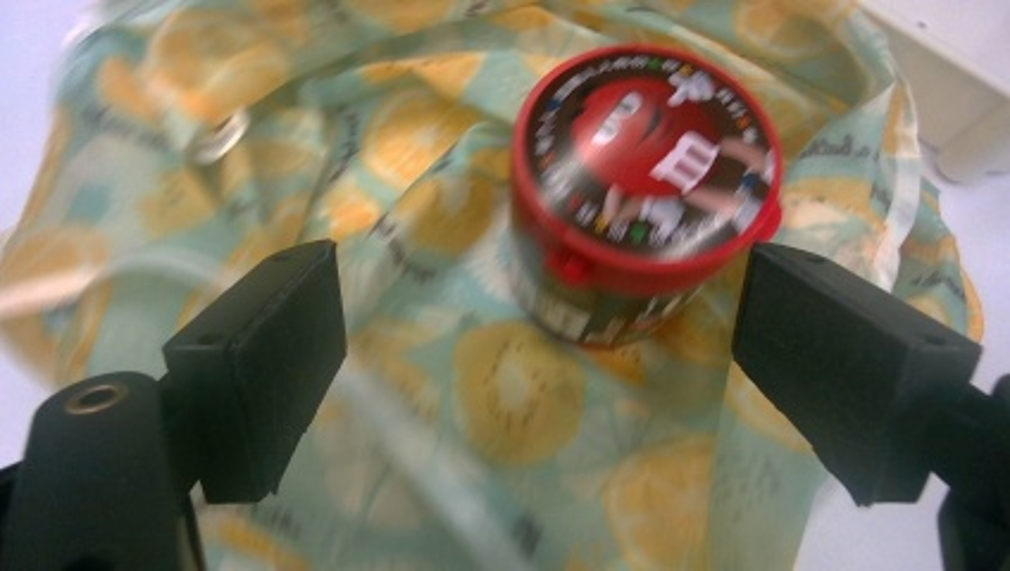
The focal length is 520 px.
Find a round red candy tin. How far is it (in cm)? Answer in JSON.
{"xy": [646, 160], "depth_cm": 12.1}
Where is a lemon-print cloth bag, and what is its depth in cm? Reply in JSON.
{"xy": [275, 124], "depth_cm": 18.7}
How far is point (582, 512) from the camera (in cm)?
14.8
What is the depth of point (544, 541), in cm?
14.3
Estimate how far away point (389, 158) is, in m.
0.201
